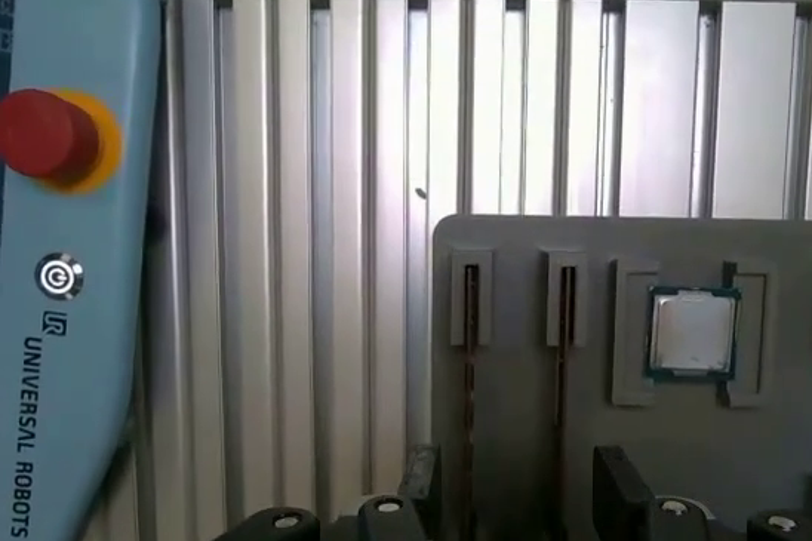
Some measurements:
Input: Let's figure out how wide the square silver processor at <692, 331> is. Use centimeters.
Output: It's about 3.5 cm across.
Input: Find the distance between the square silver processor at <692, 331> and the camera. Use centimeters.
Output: I'd say 23.0 cm.
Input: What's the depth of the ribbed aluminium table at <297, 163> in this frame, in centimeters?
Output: 24.3 cm or so.
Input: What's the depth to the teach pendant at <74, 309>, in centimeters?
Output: Roughly 21.6 cm.
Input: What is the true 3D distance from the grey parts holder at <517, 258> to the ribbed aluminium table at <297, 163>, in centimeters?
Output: The distance is about 10.0 cm.
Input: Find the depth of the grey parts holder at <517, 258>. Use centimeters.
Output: Approximately 23.6 cm.
